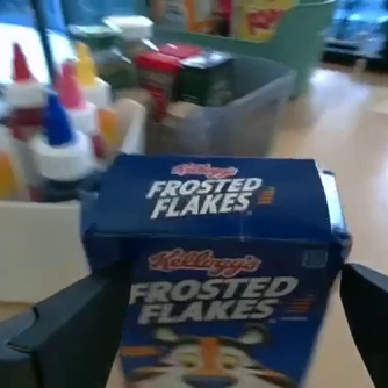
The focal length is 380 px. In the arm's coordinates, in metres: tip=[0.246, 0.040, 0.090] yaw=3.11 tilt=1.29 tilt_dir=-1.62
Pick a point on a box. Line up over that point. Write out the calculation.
Box: at (214, 279)
Going straight down, the gripper lands at: (234, 278)
Offset right in the image ≈ -0.006 m
Offset up in the image ≈ 0.001 m
Image right, in the arm's axes = (cos(yaw), sin(yaw)) = (cos(3.11), sin(3.11)) = (-1.000, 0.032)
Image up, in the arm's axes = (-sin(yaw), cos(yaw)) = (-0.032, -1.000)
Move = offset right × image right + offset up × image up = -0.006 × (-1.000, 0.032) + 0.001 × (-0.032, -1.000) = (0.006, -0.001) m
Goal = tip + move = (0.246, 0.040) + (0.006, -0.001) = (0.252, 0.039) m
Distance to move = √(0.006² + (-0.001)²) = 0.006 m
Already lined up (within 0.02 m)? 0.006 < 0.02, so yes
